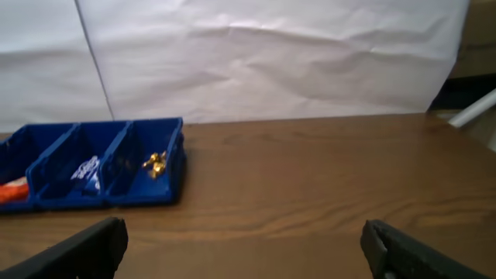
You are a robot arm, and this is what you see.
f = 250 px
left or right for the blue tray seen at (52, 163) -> left
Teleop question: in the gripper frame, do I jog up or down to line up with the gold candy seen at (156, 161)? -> down
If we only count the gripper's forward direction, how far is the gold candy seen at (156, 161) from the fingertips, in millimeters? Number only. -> 331
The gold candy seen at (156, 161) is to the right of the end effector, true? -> No
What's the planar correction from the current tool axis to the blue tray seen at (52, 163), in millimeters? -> left 313; down 146
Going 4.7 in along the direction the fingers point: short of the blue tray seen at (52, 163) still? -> Yes
